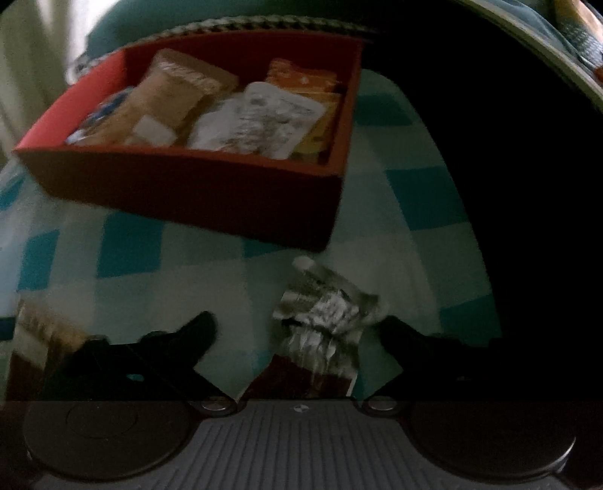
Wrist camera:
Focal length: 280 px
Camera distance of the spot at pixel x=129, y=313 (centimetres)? About 14.5 cm from the camera.
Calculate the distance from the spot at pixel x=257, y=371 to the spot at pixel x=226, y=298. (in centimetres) About 4.5 cm, straight-line.
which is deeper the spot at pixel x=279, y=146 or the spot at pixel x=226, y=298 The spot at pixel x=279, y=146 is the more distant one.
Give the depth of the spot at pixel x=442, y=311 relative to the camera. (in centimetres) It's about 15.3 cm away.
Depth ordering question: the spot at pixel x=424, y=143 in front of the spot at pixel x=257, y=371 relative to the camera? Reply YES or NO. NO.
